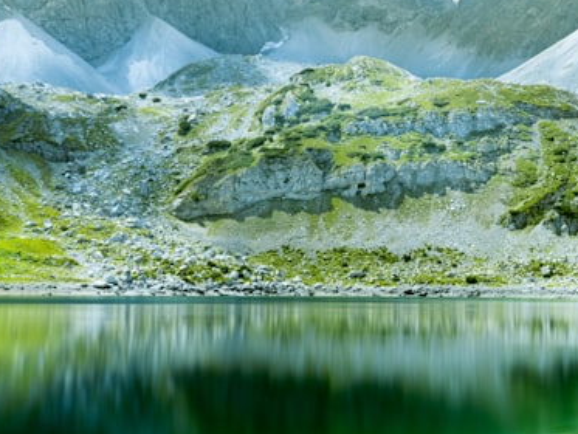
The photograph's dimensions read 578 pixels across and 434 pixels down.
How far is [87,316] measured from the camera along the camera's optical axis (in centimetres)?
8206

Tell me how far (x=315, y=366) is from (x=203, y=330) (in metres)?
25.5

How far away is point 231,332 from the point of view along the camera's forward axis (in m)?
66.8

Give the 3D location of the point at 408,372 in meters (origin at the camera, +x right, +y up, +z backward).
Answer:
(7.21, -9.21, -41.18)

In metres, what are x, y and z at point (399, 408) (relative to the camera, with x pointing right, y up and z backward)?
(5.10, -8.63, -31.52)

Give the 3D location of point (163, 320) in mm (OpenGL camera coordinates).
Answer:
(-12699, -11171, -79739)

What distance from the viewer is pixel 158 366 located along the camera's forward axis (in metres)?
45.2

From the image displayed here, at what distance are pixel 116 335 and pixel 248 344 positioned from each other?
12703 mm

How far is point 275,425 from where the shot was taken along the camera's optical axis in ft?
95.7

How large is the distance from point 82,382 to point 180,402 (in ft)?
25.7

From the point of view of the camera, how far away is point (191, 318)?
82.1 metres

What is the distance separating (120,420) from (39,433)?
3257mm

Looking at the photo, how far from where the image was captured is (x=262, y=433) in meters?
27.9

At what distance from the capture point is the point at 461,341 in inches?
2203

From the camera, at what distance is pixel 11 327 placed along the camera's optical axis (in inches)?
2695

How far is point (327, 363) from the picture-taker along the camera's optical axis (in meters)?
45.1

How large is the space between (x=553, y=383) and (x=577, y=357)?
422 inches
